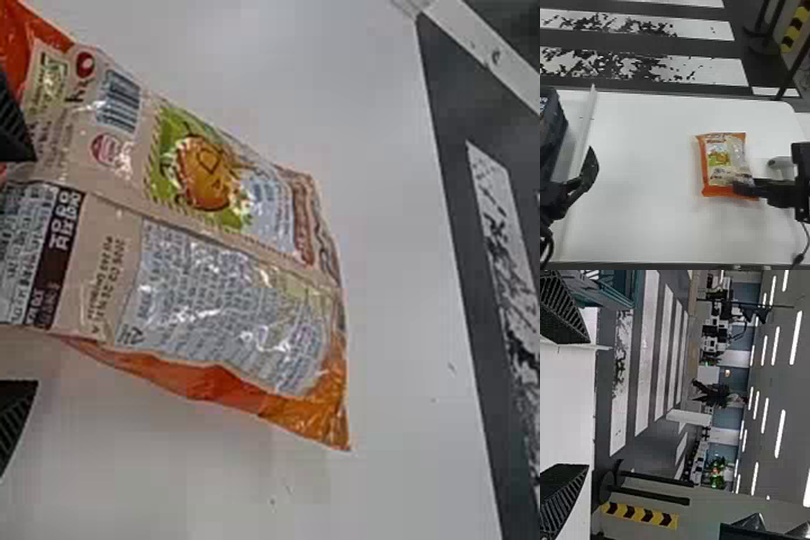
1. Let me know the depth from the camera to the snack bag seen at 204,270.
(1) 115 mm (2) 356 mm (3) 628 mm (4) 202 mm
4
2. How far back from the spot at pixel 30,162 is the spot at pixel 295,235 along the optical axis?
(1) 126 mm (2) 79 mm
2
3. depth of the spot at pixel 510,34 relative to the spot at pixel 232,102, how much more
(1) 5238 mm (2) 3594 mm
2
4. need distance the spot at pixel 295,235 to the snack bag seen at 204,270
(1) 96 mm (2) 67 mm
2
